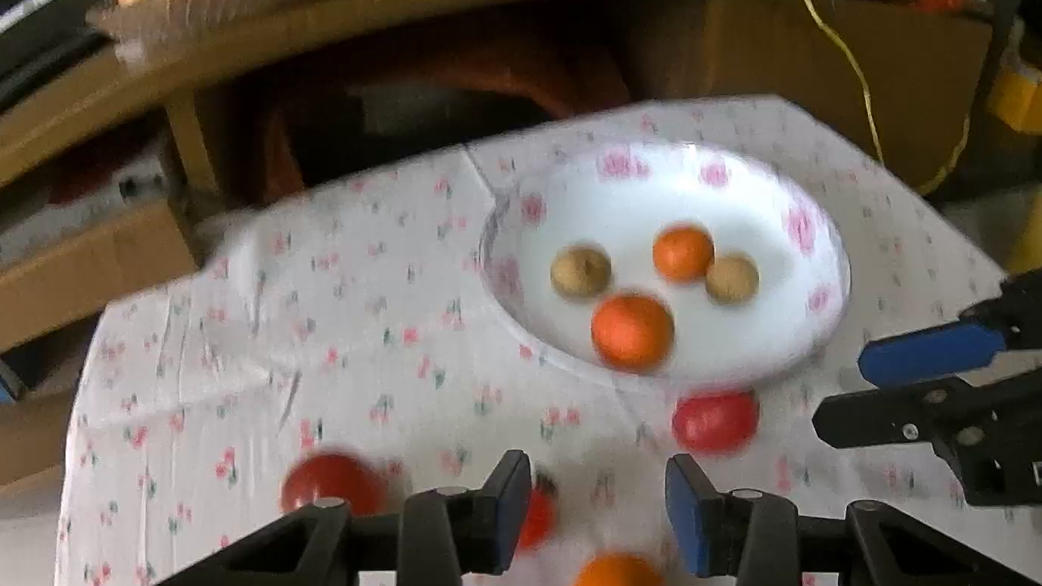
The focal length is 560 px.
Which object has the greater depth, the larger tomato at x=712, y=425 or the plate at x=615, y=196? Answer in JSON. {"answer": "plate"}
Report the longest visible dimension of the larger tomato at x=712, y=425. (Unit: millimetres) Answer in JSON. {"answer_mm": 35}
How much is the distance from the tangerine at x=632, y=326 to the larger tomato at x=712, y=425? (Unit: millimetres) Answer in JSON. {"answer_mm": 51}
